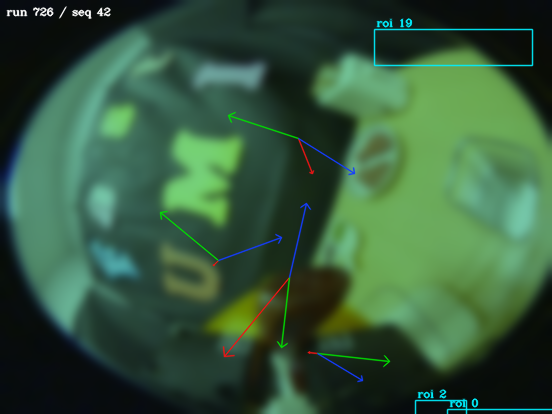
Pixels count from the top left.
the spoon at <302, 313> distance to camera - 6 cm
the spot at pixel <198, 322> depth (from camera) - 68 cm
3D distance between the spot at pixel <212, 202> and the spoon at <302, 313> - 67 cm
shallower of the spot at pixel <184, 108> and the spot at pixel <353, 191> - the spot at pixel <353, 191>
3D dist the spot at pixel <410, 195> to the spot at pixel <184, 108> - 85 cm
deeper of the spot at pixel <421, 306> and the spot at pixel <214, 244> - the spot at pixel <214, 244>
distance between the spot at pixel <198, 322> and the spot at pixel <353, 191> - 92 cm
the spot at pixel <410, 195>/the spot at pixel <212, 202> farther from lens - the spot at pixel <212, 202>
